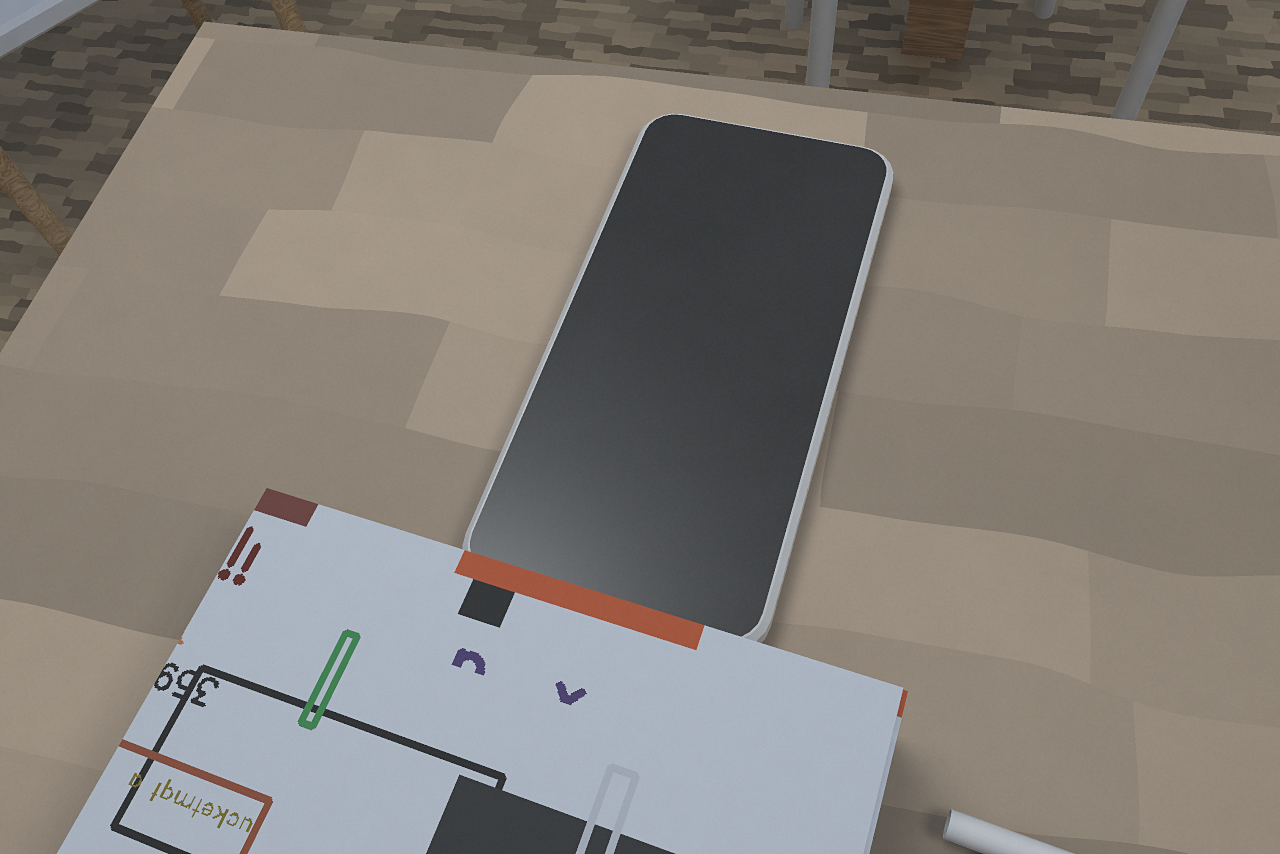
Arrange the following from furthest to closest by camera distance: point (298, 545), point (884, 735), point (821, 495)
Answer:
point (821, 495) > point (298, 545) > point (884, 735)

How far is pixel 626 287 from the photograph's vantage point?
0.275 m

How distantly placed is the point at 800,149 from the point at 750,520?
0.112 metres

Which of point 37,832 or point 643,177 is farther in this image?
point 643,177

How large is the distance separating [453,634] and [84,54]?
1907 millimetres

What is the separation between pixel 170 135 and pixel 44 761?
0.610 ft

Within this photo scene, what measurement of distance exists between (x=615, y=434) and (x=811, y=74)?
3.692 ft

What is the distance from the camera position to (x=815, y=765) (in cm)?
19.1

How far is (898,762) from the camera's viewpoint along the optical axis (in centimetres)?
22.0

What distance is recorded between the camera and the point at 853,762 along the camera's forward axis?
0.191 meters

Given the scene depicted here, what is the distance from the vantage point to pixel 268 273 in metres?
0.297

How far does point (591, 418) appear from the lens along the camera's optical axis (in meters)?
0.257

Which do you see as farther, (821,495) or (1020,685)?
(821,495)

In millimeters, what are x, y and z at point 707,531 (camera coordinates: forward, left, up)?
(240, -15, -23)

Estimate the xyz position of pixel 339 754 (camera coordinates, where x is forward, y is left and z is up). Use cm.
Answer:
(19.8, 5.5, -6.0)

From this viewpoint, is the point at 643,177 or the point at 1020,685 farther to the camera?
the point at 643,177

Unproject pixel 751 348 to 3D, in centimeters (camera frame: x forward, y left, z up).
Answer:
(26.3, -2.7, 1.9)

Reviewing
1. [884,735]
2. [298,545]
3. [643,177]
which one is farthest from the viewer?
[643,177]

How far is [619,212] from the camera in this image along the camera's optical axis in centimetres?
28.8

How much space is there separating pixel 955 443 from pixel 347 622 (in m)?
0.143

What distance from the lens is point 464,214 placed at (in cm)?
30.2

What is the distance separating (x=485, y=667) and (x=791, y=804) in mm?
61

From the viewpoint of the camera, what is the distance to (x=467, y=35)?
1728 mm
